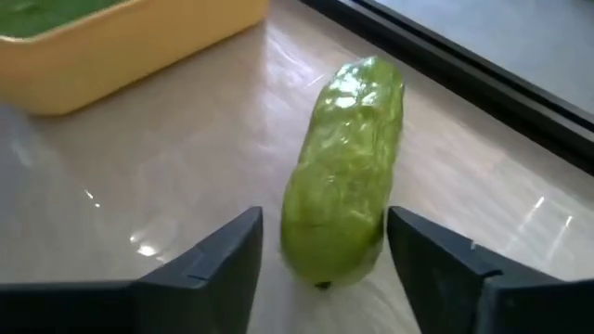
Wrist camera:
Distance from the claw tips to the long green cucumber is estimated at 25 mm.
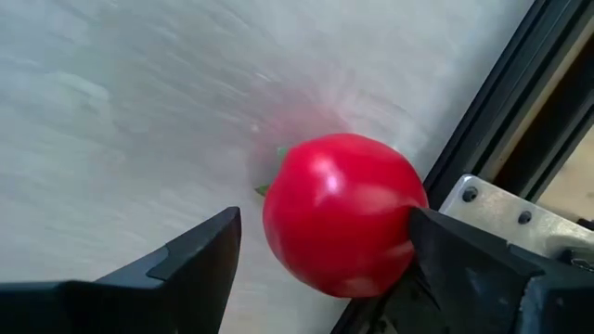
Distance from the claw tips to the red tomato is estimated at 5 mm.
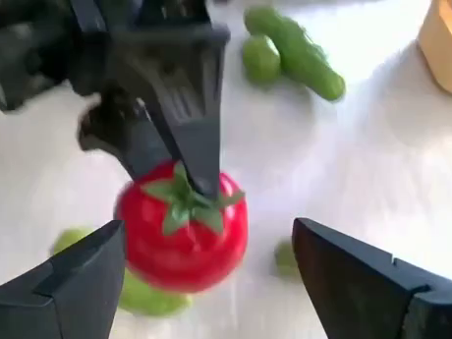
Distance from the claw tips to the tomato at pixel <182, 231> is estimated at 36 mm.
